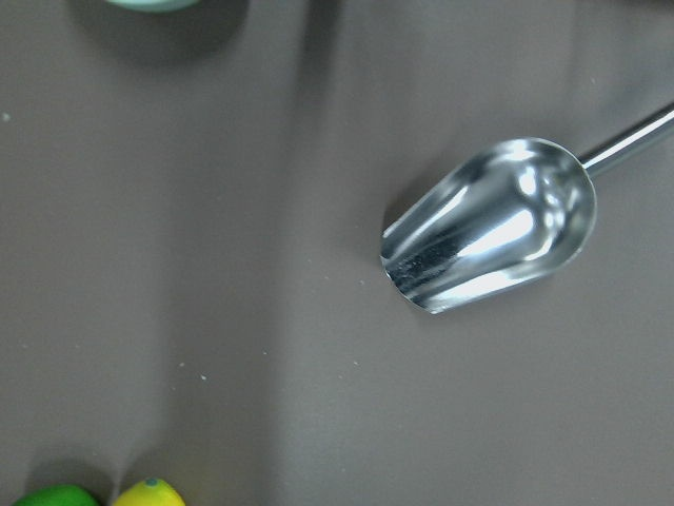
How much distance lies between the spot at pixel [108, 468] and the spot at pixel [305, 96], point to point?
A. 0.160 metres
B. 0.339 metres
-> B
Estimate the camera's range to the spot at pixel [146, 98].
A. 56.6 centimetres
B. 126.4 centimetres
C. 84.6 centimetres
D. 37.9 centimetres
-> D
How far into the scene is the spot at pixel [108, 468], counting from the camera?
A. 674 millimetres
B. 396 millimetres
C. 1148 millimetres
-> B
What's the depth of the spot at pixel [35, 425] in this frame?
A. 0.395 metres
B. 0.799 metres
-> A
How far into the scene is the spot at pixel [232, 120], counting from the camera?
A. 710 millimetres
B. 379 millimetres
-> B
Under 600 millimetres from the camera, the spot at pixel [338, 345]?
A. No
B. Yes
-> B
